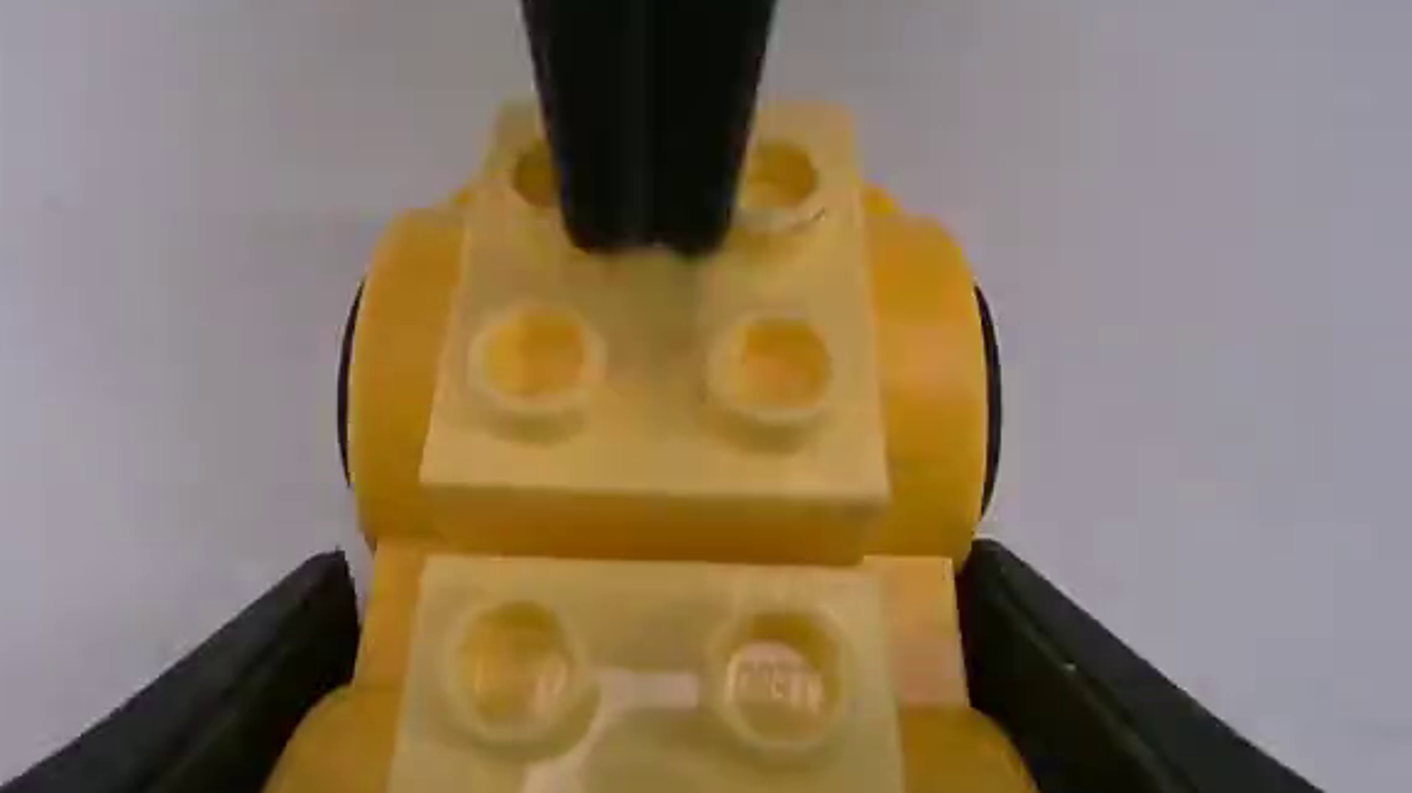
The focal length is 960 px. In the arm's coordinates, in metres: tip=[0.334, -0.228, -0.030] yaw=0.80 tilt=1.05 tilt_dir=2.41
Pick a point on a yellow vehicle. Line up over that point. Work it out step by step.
Yellow vehicle: at (654, 490)
Where the gripper would land: (654, 603)
Gap right in the image ≈ 0.004 m
Gap up in the image ≈ -0.002 m
Image right, in the arm's axes = (cos(yaw), sin(yaw)) = (cos(0.80), sin(0.80)) = (0.697, 0.717)
Image up, in the arm's axes = (-sin(yaw), cos(yaw)) = (-0.717, 0.697)
Move = gap right × image right + gap up × image up = 0.004 × (0.697, 0.717) + (-0.002) × (-0.717, 0.697) = (0.004, 0.001) m
Goal = tip + move = (0.334, -0.228) + (0.004, 0.001) = (0.338, -0.227) m
Length of the move = √(0.004² + 0.001²) = 0.004 m
Already lined up (within 0.02 m)? 0.004 < 0.02, so yes
